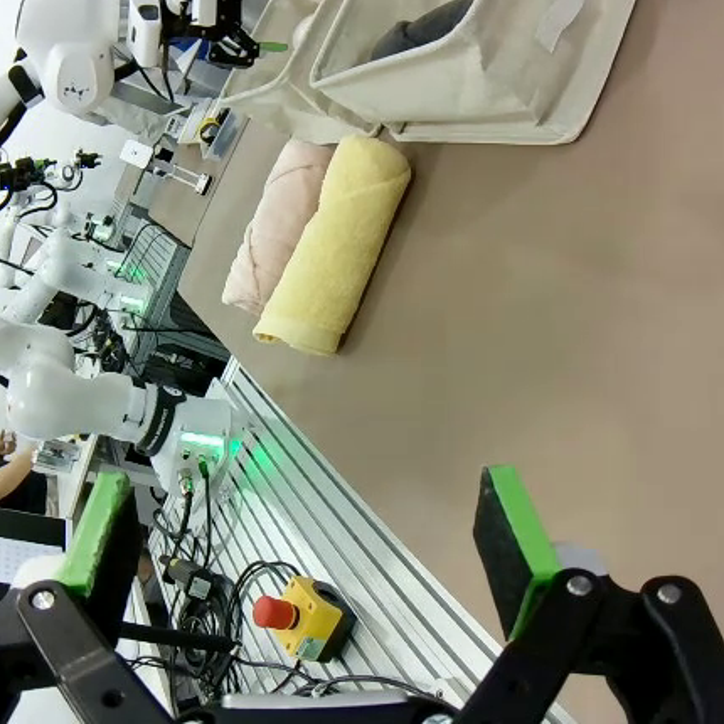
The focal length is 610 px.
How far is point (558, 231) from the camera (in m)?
0.404
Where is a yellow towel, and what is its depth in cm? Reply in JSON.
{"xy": [310, 307], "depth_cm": 55.9}
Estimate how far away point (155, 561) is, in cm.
115.7
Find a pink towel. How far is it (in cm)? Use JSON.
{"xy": [292, 189], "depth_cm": 69.6}
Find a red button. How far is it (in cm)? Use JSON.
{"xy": [273, 613], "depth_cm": 63.0}
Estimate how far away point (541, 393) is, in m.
0.372
